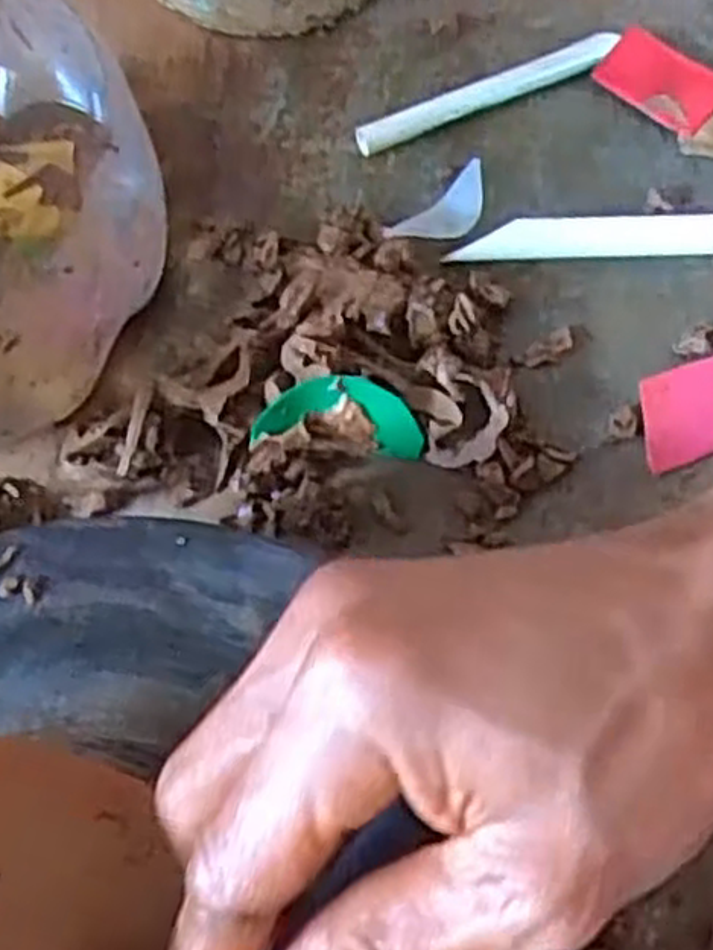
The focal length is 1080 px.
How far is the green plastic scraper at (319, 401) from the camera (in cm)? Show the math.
Edge pixels: (253, 422), (426, 441)
Real size ≈ 8.4 cm
Apparent size = √((426 - 253)² + (441 - 422)²) = 174 px
Depth = focal length · real size / apparent size = 1080 · 8.4 / 174 = 52.1 cm
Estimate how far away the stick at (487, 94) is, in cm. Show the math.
Edge pixels: (356, 146), (617, 43)
Real size ≈ 16.7 cm
Apparent size = √((617 - 356)² + (146 - 43)²) = 281 px
Depth = focal length · real size / apparent size = 1080 · 16.7 / 281 = 64.2 cm
